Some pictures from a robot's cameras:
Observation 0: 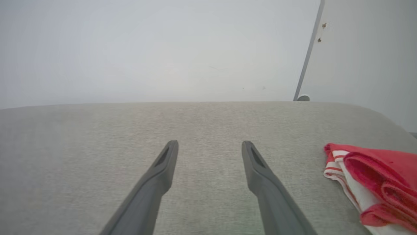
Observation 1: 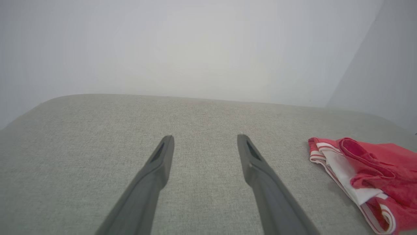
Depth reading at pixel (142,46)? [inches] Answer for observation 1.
20.0 inches.
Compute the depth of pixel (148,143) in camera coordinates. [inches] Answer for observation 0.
9.7 inches.
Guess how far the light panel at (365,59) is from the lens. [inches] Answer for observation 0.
17.8 inches.
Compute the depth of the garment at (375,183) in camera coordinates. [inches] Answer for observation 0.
5.3 inches.
